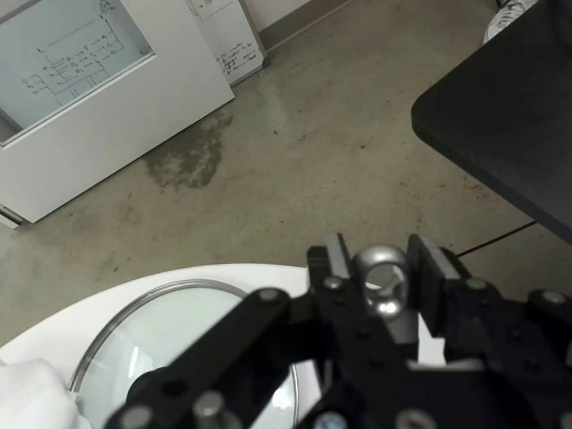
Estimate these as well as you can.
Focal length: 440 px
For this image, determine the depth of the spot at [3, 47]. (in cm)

About 145 cm from the camera.

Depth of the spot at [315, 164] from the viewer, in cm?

Approximately 152 cm.

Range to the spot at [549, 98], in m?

About 0.31 m from the camera.

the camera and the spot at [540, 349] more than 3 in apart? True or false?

True.

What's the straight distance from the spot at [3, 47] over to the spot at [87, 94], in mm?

Approximately 276 mm.

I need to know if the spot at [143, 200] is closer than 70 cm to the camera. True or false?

False.

